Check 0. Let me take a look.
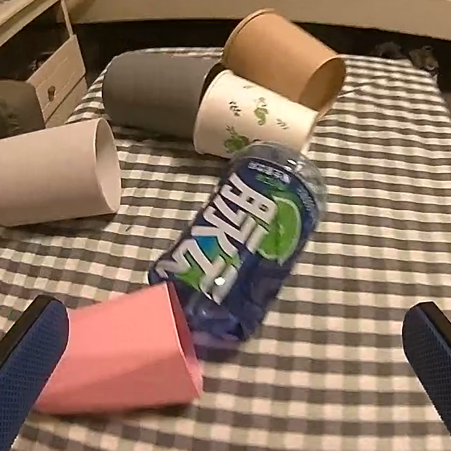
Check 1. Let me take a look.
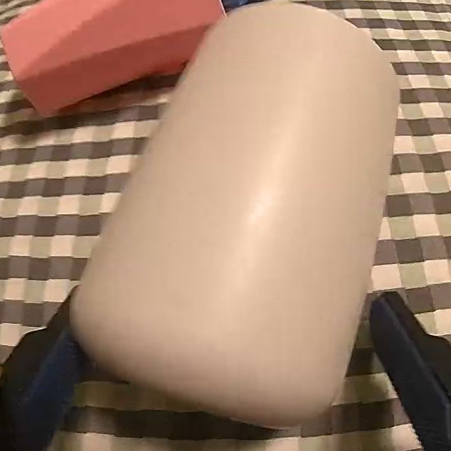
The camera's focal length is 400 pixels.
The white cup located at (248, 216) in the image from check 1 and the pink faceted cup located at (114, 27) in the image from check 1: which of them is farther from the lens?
The pink faceted cup is further away.
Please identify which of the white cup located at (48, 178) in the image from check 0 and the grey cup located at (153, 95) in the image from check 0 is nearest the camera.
The white cup sits closer.
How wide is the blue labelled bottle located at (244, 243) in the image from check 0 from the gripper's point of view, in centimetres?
roughly 6.0cm
